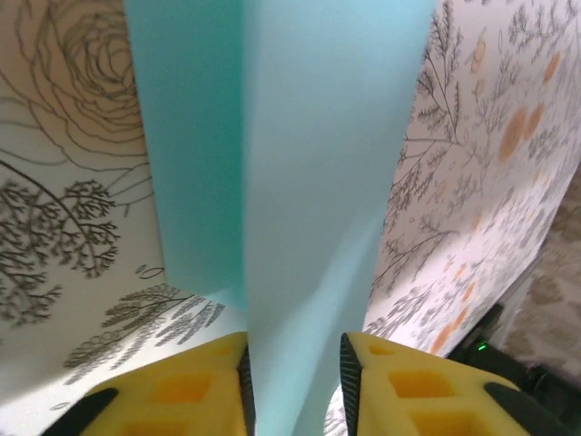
The spot at pixel (240, 372) and the spot at pixel (390, 38): which one is nearer to the camera?
spot at pixel (240, 372)
Looking at this photo, is the spot at pixel (154, 191) or the spot at pixel (549, 206) farther from where the picture was taken?
spot at pixel (549, 206)
Could you work out the distance between the spot at pixel (549, 206) and the spot at pixel (240, 372)? Measure in inches. Digits only.
21.4
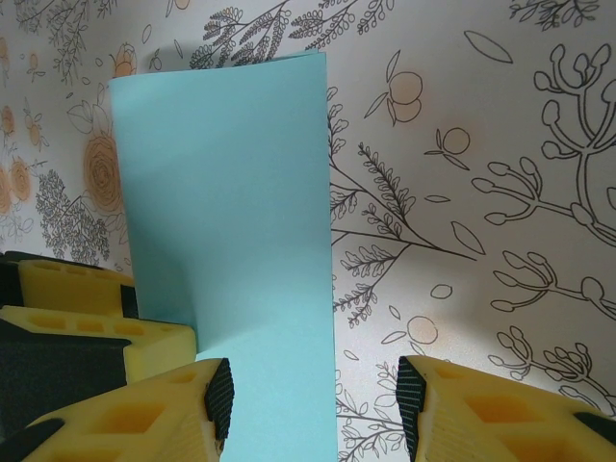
The spot at pixel (588, 346) and the spot at pixel (154, 308): which one is nearer to the camera?
spot at pixel (588, 346)
Looking at this photo, is the spot at pixel (45, 167) or the spot at pixel (523, 88) farther from where the picture was taken?
spot at pixel (45, 167)
Could you work out the distance between the spot at pixel (588, 346) and the spot at pixel (136, 134)? Measure in inches. Digits only.
6.2
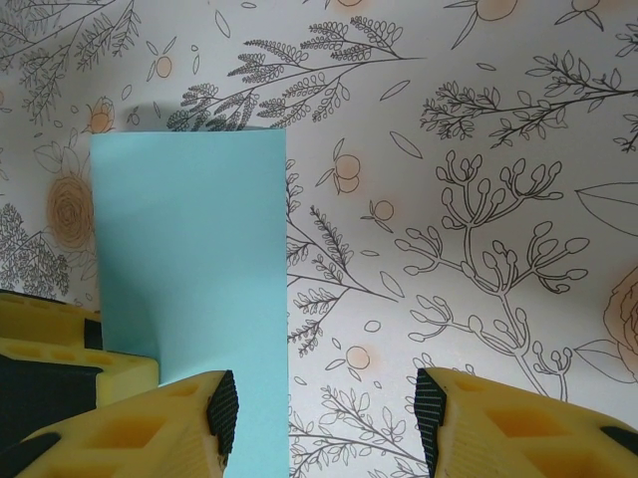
The spot at pixel (361, 230) and the spot at pixel (99, 191): which one is nearer to the camera?
spot at pixel (361, 230)
Looking at this photo, is the spot at pixel (91, 304) or the spot at pixel (507, 286) farther from where the picture was taken?
spot at pixel (91, 304)
Could you work out the distance between the spot at pixel (224, 46) and the spot at pixel (507, 286)? Measure in inches. Digits only.
5.5
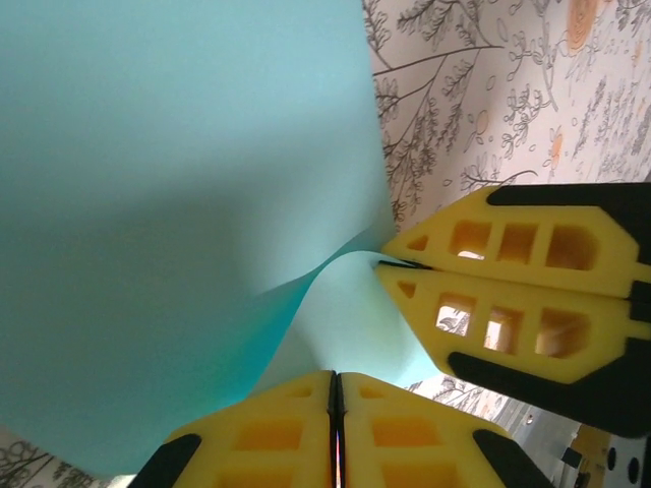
The spot at pixel (362, 281) and the spot at pixel (355, 419): which one is nearer to the camera?
spot at pixel (355, 419)
Could you work out the distance between the spot at pixel (6, 354) and the spot at pixel (343, 230)? Measure in inches. Digits only.
3.0
